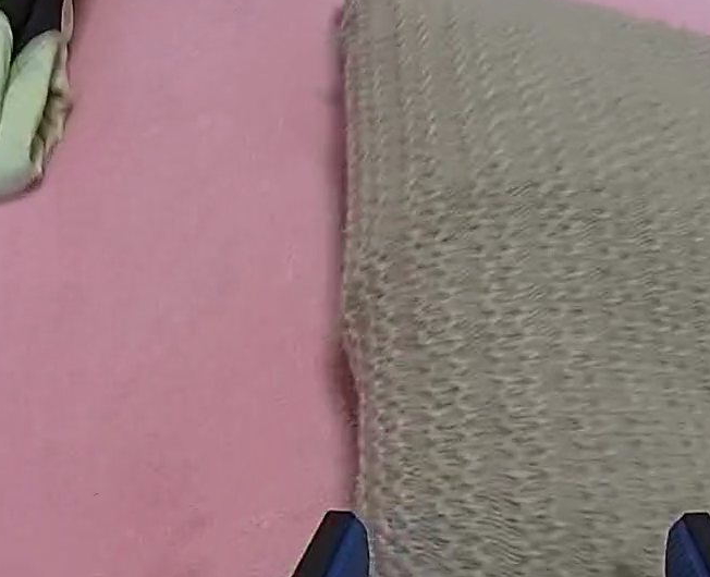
Question: Estimate depth: the spot at <343, 115>. (in cm)
Answer: It's 24.2cm away.

Question: Which is the more faraway one, the spot at <112, 305> or the spot at <141, 24>?
Answer: The spot at <141, 24> is further away.

Question: What's the range from the camera to the pink bed @ <23, 439>? (in cm)
Answer: Close to 17.4cm.

Question: How far is the spot at <337, 143> from me, looking through this camera? (in cm)
Answer: Estimated at 23.5cm.

Question: Tell me the distance between the pink bed @ <23, 439> and the spot at <337, 143>. (in cm)
Answer: I get 14.2cm.

Question: The spot at <159, 567> from the spot at <141, 24>, distance? (in cm)
Answer: Best guess: 21.5cm.

